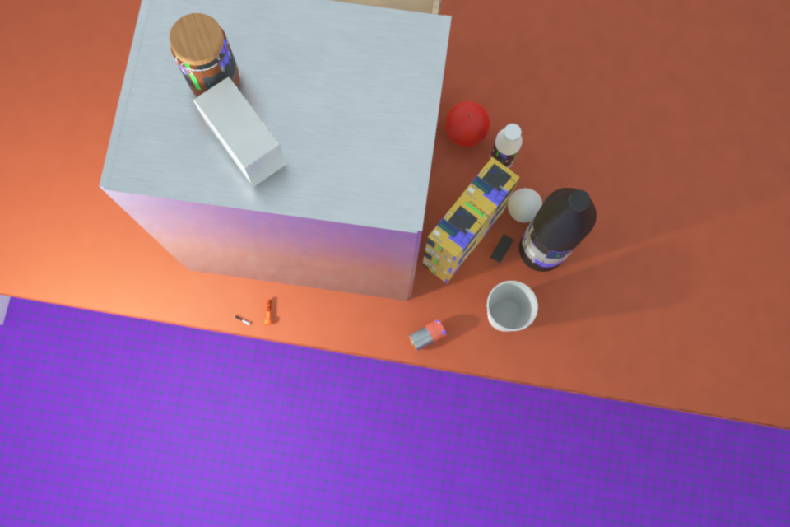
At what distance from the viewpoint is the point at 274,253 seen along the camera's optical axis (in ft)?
4.270

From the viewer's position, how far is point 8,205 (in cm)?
156.9

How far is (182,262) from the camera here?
1.478 m

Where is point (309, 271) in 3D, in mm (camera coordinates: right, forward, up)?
(-144, 1400, -13)

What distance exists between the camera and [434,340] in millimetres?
1500

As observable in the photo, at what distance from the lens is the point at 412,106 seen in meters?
1.108

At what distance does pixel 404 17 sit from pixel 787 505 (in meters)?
1.636

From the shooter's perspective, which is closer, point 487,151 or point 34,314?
point 487,151

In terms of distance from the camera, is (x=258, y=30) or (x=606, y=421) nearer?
(x=258, y=30)

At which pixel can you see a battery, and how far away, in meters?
(427,335), 1.491 meters

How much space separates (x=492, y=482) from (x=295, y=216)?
1233 millimetres

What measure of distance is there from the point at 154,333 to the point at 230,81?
4.131 feet

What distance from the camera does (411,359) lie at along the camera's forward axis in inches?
59.62

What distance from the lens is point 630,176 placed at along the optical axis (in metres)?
1.598

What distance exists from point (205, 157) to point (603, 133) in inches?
33.27

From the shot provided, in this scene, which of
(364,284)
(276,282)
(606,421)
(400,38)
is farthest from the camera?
(606,421)

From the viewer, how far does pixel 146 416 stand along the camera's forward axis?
210.6cm

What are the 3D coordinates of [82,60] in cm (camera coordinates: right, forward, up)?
(-61.1, 163.7, 39.7)

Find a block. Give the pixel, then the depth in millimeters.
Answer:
[501, 248], 1549 millimeters
